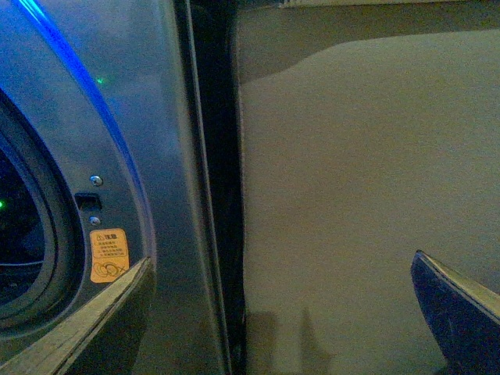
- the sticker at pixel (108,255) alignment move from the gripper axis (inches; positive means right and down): [-5, 4]
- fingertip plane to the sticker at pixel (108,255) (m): 0.13
